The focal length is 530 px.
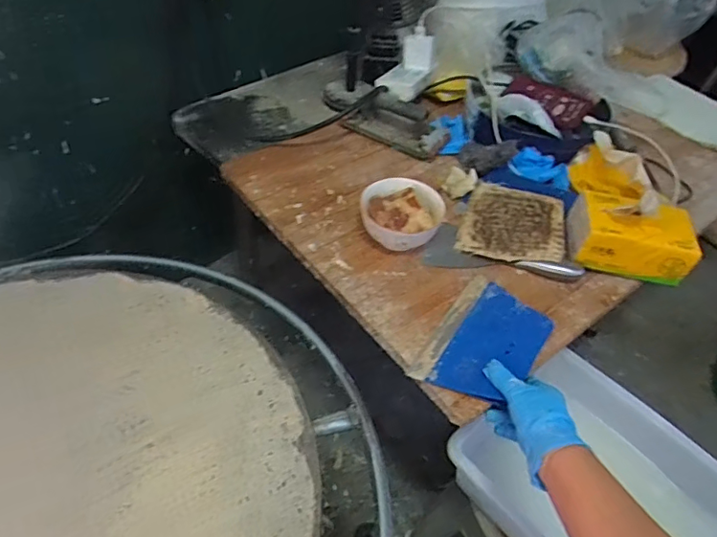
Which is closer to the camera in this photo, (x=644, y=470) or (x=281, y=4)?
(x=644, y=470)

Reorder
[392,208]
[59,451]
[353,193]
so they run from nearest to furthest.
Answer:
[59,451] → [392,208] → [353,193]

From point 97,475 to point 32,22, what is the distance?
0.704 meters

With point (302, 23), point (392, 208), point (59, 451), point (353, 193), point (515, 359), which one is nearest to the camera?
point (59, 451)

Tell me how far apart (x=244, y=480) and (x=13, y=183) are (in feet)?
2.473

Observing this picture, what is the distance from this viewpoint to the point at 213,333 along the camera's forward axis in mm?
634

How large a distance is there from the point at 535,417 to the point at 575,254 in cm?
32.5

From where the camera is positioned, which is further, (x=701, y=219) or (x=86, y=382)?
(x=701, y=219)

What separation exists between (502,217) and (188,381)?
51.5 cm

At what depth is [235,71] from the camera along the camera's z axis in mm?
1162

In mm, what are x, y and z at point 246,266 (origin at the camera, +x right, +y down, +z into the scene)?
(-272, -5, 1302)

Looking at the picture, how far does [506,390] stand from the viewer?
59.2cm

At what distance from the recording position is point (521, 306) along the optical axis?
70.4cm

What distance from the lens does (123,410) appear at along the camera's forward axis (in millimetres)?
557

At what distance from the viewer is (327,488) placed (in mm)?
1093

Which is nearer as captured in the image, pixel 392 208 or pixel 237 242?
pixel 392 208

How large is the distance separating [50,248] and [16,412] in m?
0.617

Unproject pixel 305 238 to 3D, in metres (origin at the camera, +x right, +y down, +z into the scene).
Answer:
(-0.077, -0.044, 0.780)

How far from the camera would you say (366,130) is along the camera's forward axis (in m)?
0.974

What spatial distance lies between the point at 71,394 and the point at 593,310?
25.34 inches

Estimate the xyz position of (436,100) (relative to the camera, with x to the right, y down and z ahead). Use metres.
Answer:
(0.160, -0.340, 1.077)

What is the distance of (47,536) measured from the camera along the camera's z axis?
0.483 m

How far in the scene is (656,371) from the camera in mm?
1326
